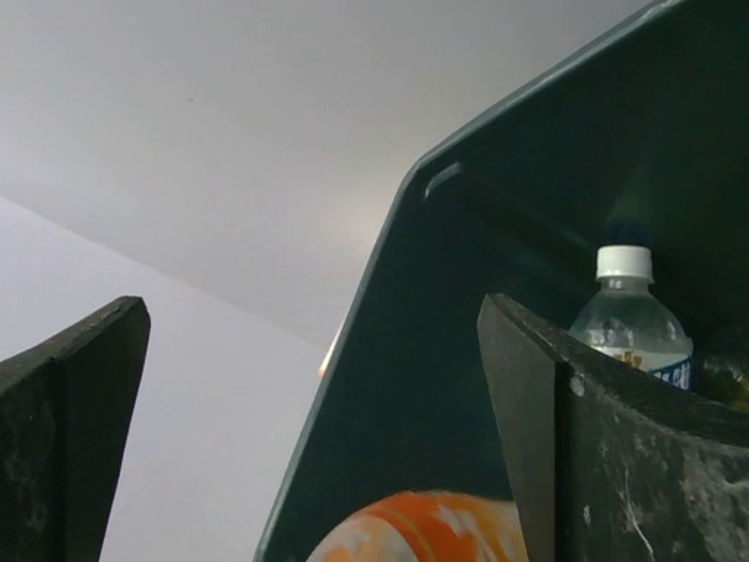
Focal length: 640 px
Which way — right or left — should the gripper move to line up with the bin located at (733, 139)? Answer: right
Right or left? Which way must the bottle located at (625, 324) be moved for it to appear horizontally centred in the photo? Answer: left
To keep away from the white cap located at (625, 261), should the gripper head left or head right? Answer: left
